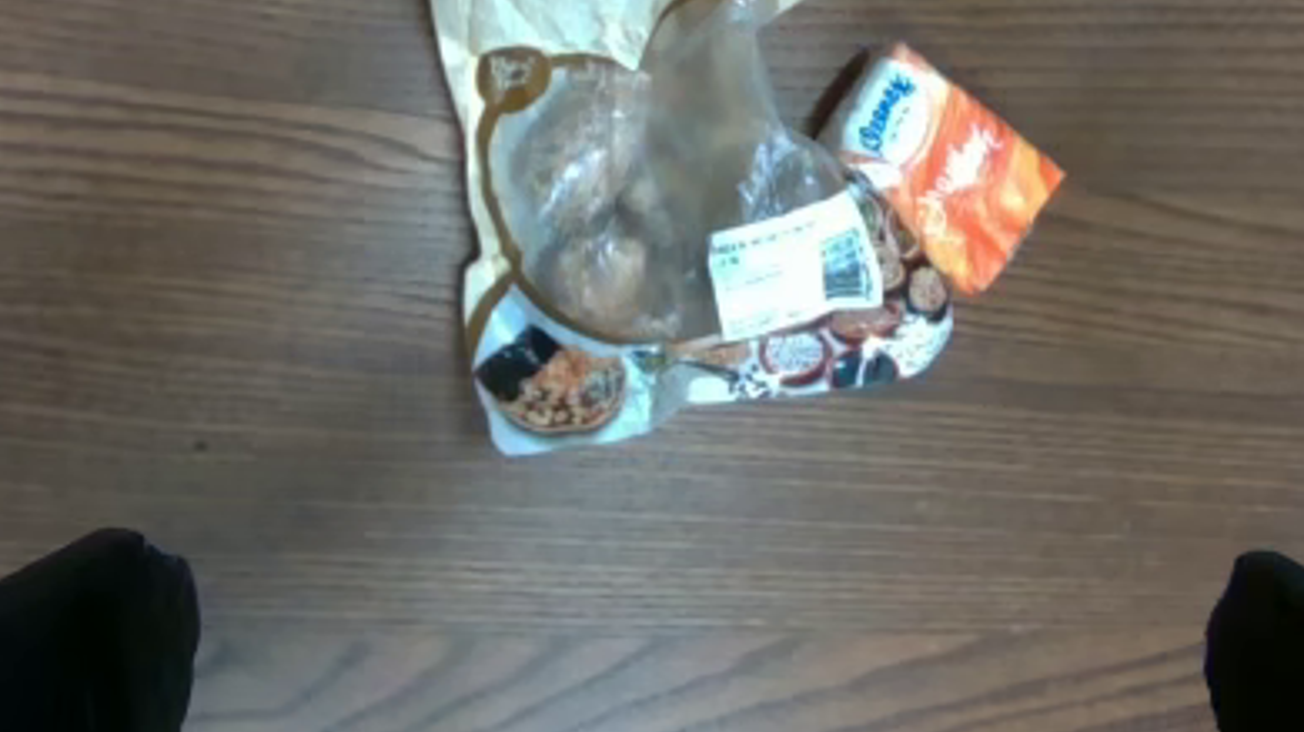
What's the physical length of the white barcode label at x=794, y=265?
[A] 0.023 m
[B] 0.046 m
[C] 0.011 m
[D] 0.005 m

[B] 0.046 m

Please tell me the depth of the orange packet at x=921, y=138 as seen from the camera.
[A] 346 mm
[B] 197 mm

[A] 346 mm

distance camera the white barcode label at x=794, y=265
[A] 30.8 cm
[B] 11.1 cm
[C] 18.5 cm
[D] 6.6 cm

[A] 30.8 cm

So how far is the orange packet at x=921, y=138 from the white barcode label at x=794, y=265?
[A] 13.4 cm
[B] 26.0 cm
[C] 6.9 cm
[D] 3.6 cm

[C] 6.9 cm

